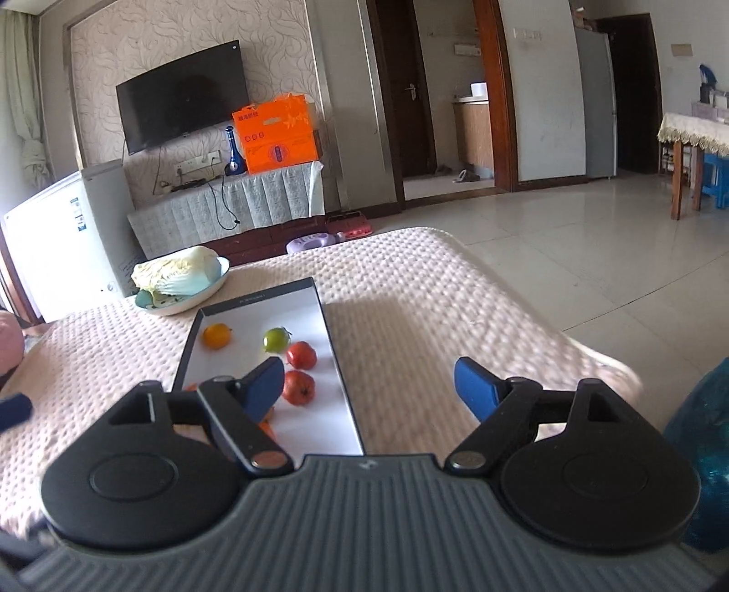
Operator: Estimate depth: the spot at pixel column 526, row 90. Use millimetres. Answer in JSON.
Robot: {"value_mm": 2138}
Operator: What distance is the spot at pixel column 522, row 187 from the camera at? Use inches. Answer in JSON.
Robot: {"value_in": 99}
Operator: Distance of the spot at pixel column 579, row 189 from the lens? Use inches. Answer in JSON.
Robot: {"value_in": 98}
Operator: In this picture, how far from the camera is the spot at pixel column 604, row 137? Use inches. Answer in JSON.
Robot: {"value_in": 96}
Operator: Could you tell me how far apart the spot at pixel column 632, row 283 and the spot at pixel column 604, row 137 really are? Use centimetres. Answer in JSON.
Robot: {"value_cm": 212}
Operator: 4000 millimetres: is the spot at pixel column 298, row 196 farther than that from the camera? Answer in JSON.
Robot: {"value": false}
